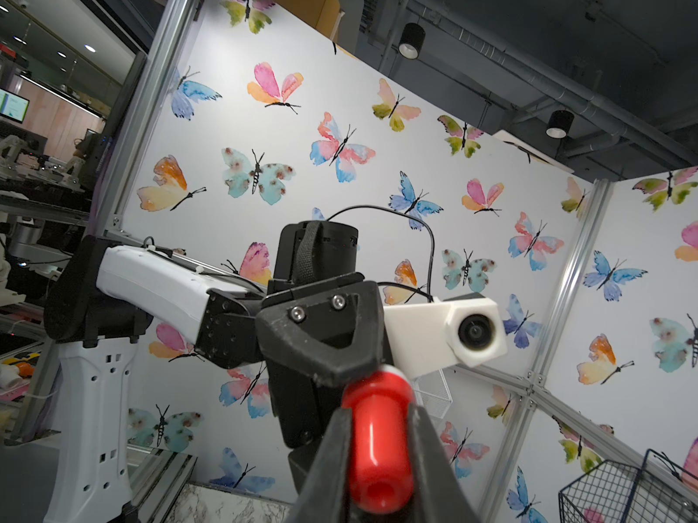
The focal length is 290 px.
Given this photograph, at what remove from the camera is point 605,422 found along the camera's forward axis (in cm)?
54.9

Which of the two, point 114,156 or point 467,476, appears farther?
point 467,476

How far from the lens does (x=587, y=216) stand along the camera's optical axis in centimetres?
71.4

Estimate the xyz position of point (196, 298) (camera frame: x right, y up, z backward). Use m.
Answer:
(-0.127, -0.029, -0.259)

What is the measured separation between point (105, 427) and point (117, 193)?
1.321ft

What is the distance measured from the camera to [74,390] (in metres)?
0.342

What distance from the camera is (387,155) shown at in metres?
0.696

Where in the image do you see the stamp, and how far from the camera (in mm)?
(377, 446), 77 mm

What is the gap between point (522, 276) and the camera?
73.5 cm

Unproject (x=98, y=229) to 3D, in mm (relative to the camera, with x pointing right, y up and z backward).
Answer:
(-462, 57, -584)

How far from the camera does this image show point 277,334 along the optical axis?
0.368 ft

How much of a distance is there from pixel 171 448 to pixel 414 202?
760mm

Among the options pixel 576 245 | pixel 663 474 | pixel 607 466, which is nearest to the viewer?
pixel 663 474

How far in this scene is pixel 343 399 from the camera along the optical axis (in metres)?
0.097

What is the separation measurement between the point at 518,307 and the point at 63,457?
0.855 meters

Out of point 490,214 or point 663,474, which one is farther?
point 490,214

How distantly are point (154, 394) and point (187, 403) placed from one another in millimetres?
68

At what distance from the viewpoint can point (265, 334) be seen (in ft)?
0.390
